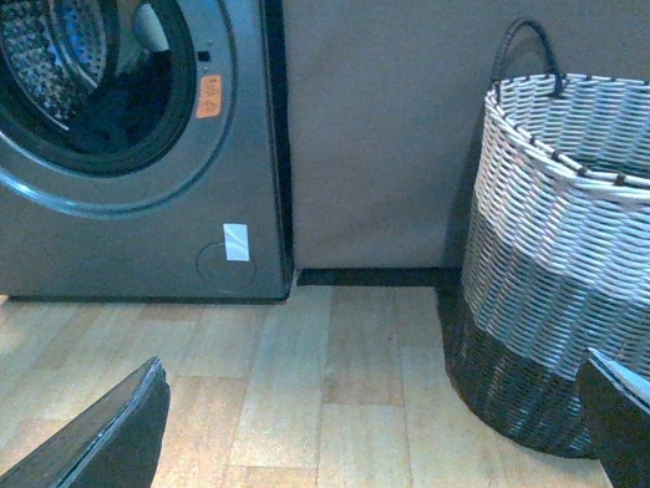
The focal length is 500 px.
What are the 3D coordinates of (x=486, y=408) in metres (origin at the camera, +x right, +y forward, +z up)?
(0.236, 0.720, -0.242)

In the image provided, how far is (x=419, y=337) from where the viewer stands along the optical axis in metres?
0.90

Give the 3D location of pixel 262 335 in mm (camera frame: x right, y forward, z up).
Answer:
(-115, 908, -168)

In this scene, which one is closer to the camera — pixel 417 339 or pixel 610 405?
pixel 610 405

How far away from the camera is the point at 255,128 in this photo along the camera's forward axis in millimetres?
780

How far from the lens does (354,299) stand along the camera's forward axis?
0.99 meters

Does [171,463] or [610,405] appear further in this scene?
[171,463]

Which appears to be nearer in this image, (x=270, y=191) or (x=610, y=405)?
(x=610, y=405)

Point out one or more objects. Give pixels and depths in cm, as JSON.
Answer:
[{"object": "wicker basket", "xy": [594, 249], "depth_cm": 52.6}]

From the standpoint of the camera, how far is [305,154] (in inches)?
32.93

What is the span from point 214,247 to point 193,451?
349 mm

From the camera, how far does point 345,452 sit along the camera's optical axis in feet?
2.29

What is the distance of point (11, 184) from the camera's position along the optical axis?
0.85m

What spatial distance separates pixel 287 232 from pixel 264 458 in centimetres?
41.8

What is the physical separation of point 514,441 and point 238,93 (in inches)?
25.72

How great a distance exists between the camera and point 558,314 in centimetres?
57.2

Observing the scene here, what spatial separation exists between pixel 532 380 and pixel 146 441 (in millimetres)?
637

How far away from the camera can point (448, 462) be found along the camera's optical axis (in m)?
0.68
